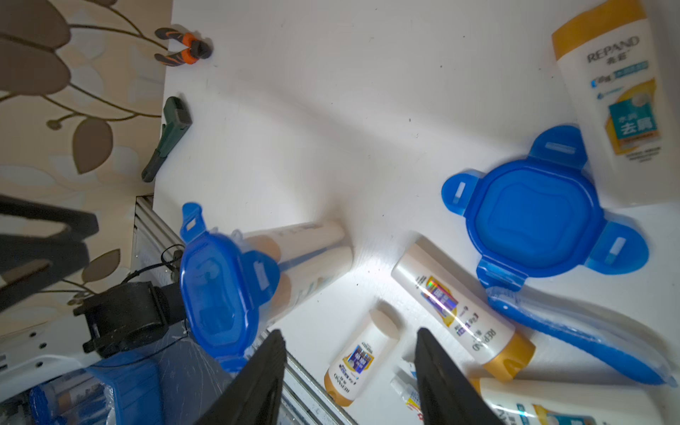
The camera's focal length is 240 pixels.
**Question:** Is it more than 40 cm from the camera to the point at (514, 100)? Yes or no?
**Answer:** No.

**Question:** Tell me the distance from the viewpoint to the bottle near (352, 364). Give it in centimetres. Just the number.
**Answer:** 25.5

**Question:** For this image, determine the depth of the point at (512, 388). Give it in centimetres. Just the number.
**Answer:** 18.8

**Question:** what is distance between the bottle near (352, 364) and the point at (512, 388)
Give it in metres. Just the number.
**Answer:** 0.143

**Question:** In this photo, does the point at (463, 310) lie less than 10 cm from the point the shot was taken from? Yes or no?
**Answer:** No.

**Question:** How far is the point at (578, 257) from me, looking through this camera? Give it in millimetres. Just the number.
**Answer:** 170

